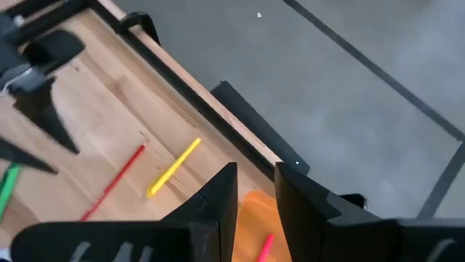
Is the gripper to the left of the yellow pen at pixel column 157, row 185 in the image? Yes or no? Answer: no
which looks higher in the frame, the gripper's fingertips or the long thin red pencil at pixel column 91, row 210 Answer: the gripper's fingertips
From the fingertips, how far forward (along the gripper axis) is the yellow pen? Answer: about 10.3 inches
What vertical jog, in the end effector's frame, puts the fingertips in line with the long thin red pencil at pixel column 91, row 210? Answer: 8.2 inches down
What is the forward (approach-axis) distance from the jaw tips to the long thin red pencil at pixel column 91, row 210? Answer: about 8.9 inches
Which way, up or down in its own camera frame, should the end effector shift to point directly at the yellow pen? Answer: down
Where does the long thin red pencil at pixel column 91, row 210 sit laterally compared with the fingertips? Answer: 10.1 inches left
